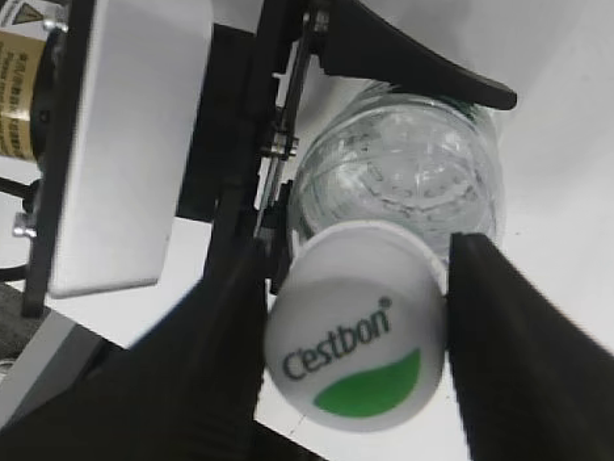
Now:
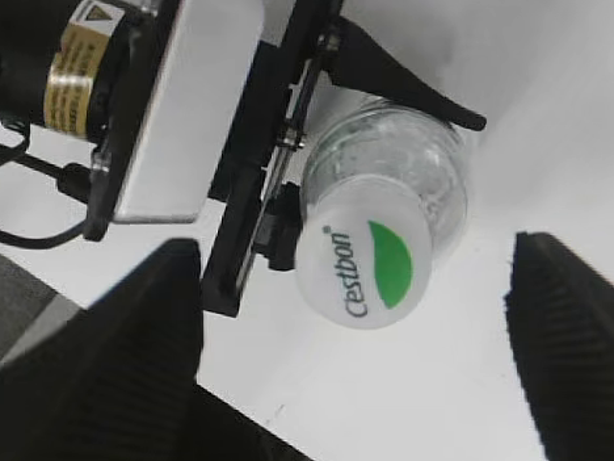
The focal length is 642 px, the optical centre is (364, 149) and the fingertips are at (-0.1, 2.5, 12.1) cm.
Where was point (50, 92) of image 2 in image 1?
out of view
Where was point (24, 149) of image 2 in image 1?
out of view
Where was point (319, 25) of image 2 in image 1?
out of view
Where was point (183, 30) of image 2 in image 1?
[100, 52]
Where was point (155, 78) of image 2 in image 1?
[75, 118]
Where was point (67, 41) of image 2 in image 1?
out of view
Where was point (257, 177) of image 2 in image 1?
[245, 194]
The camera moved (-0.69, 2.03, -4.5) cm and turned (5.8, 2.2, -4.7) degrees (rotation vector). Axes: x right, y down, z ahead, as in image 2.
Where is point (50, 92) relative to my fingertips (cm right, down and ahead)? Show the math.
Match in image 1: out of view, so can't triangulate
Estimated depth: about 23.1 cm
Right of the camera = (x - centre x) * depth / focal length = (50 - 364) * 23.1 / 642 = -11.3 cm
Down from the camera = (y - centre y) * depth / focal length = (92 - 149) * 23.1 / 642 = -2.1 cm
From the fingertips = (right, down, depth) - fingertips = (-11.3, -2.1, 23.1) - (-0.1, 2.5, 12.1) = (-11.2, -4.6, 11.0) cm
Between the fingers? no
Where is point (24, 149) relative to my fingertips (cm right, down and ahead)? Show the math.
Match in image 1: out of view, so can't triangulate
Estimated depth: about 26.4 cm
Right of the camera: about -13.8 cm
Down from the camera: about 0.0 cm
From the fingertips = (right, down, depth) - fingertips = (-13.8, 0.0, 26.4) - (-0.1, 2.5, 12.1) = (-13.7, -2.5, 14.3) cm
Between the fingers? no
